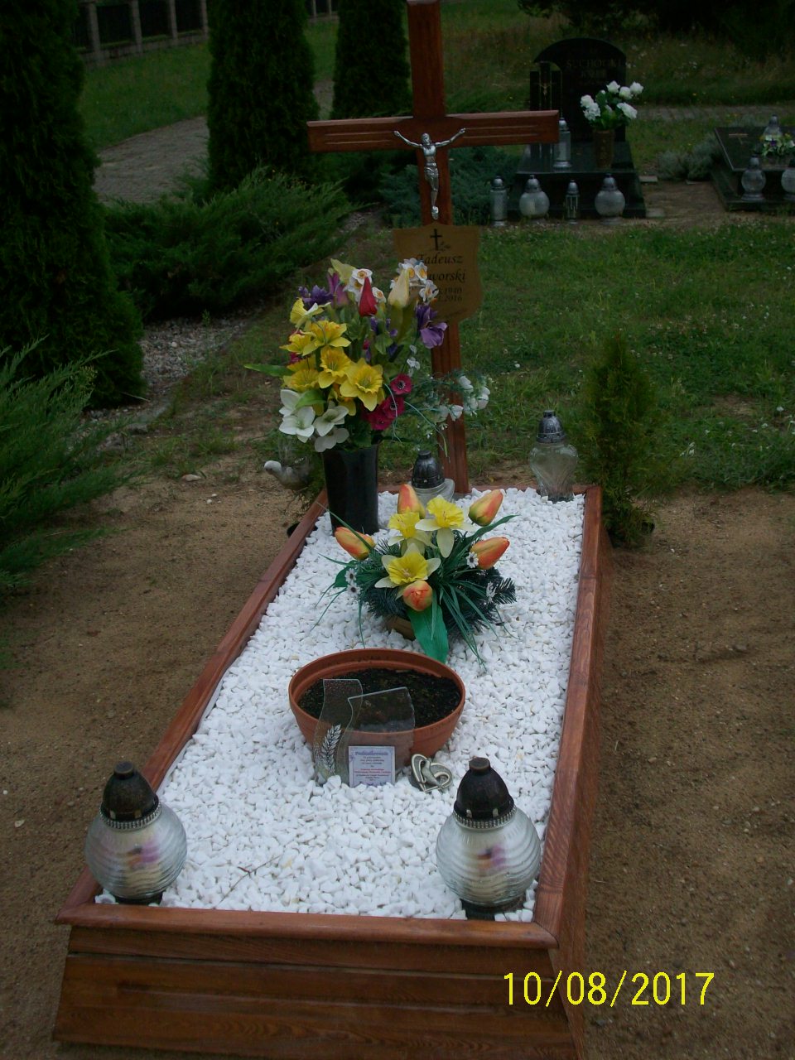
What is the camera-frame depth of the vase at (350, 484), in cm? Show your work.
Edges: (370, 446), (370, 535)
Actual size parallel to the image plane ≈ 23.7 cm
Size in pixels = 535 - 446 = 89 px
Focal length ≈ 1410 px
Distance from the camera = focal length * actual size / size in pixels = 1410 * 23.7 / 89 = 375.5 cm
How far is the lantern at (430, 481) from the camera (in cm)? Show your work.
Edges: (420, 450), (449, 501)
Actual size parallel to the image plane ≈ 15.2 cm
Size in pixels = sqrt((449 - 420)^2 + (501 - 450)^2) = 59 px
Distance from the camera = focal length * actual size / size in pixels = 1410 * 15.2 / 59 = 363.3 cm
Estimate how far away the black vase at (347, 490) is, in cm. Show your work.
Edges: (369, 446), (370, 535)
Actual size parallel to the image plane ≈ 23.5 cm
Size in pixels = sqrt((370 - 369)^2 + (535 - 446)^2) = 89 px
Distance from the camera = focal length * actual size / size in pixels = 1410 * 23.5 / 89 = 372.3 cm
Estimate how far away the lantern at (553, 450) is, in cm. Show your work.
Edges: (553, 411), (541, 495)
Actual size parallel to the image plane ≈ 23.4 cm
Size in pixels = sqrt((553 - 541)^2 + (495 - 411)^2) = 85 px
Distance from the camera = focal length * actual size / size in pixels = 1410 * 23.4 / 85 = 388.2 cm
